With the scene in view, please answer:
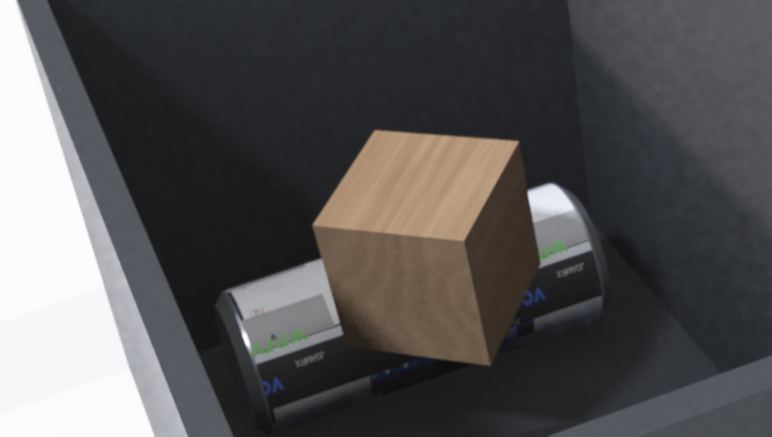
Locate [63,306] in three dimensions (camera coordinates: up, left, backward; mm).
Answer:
(-36, 132, -701)

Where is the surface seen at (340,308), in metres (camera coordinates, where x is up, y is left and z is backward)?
(-0.029, 0.015, -0.554)

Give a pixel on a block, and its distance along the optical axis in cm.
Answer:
(430, 245), 52.0 cm

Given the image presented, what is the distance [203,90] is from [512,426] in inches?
6.26

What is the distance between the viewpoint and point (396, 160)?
55.4 centimetres

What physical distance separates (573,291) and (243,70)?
0.139 m

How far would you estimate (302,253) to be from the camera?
25.58 inches

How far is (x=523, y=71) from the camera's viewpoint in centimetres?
64.1

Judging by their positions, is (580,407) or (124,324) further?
(580,407)

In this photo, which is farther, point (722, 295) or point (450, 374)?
point (450, 374)

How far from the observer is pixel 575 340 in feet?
2.062

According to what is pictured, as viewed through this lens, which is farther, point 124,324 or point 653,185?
point 653,185

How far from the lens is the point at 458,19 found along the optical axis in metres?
0.621

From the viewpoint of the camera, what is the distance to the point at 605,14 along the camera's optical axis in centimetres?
59.9

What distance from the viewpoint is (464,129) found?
0.646 metres

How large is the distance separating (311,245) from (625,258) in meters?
0.121

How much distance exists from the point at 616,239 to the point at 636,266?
0.017 metres

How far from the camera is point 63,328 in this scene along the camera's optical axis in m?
0.688
